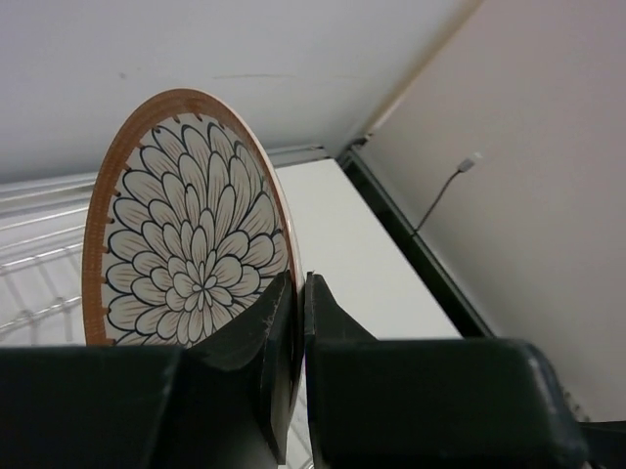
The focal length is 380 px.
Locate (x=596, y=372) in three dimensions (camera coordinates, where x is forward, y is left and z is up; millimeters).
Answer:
(804, -592, -293)

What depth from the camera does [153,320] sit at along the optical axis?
0.669 ft

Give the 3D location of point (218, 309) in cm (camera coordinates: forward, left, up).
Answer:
(18.3, 4.7, -3.6)

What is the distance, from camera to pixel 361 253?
73.3cm

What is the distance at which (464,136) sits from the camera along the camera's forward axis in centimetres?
86.7

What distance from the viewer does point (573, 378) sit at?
0.836 m

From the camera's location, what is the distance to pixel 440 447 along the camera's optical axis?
0.094ft

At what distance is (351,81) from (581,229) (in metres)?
0.551

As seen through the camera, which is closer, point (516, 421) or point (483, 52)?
point (516, 421)

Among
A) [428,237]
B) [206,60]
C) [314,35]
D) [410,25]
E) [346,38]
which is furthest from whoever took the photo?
[428,237]

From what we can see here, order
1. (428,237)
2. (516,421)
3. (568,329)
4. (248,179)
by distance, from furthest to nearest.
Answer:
1. (428,237)
2. (568,329)
3. (248,179)
4. (516,421)

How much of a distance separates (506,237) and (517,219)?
0.051 metres

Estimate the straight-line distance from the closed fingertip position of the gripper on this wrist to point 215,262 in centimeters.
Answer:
5.5

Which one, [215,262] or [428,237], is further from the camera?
[428,237]

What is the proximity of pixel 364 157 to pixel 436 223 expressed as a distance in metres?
0.268

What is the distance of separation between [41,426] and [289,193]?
0.696 meters

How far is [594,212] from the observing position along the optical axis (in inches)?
28.94

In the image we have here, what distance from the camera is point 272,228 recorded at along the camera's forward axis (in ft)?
0.528

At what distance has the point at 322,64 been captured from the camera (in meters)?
0.686

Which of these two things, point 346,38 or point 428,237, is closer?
point 346,38

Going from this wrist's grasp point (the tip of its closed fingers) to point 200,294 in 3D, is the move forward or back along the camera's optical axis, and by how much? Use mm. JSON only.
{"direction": "forward", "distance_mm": 41}

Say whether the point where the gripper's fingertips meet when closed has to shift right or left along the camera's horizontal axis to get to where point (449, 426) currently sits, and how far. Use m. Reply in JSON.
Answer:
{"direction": "right", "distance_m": 0.017}

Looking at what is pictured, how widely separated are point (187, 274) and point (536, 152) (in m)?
0.798

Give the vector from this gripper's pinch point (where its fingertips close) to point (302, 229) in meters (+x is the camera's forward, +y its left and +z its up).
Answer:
(0.536, 0.018, 0.028)

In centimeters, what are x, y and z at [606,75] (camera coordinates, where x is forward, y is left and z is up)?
(67.1, -51.3, 28.1)

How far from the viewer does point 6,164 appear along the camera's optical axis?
46.3 centimetres
